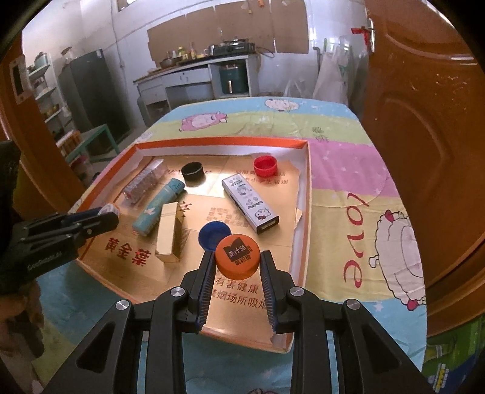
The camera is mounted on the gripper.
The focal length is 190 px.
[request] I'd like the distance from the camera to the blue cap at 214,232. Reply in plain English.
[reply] Around 171 mm.
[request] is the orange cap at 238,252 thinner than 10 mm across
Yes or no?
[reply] No
